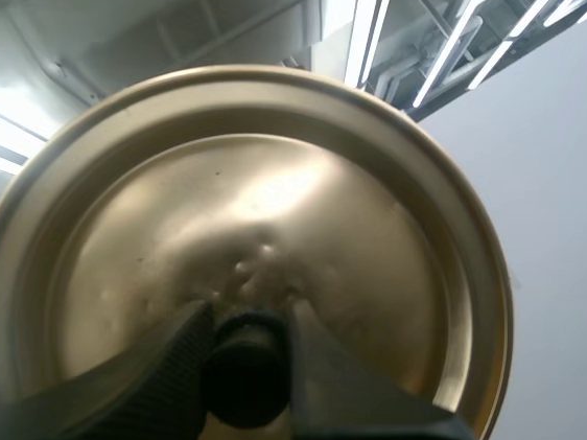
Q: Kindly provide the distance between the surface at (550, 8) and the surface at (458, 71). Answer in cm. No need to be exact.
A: 72 centimeters
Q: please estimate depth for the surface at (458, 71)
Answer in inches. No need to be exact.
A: 130 inches
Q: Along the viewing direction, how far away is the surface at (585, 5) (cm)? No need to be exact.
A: 304 centimeters
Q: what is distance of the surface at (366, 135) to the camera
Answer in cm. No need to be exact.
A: 15 centimeters
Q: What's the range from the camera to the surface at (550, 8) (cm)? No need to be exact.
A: 287 centimeters
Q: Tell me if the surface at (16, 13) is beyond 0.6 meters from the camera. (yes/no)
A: Yes
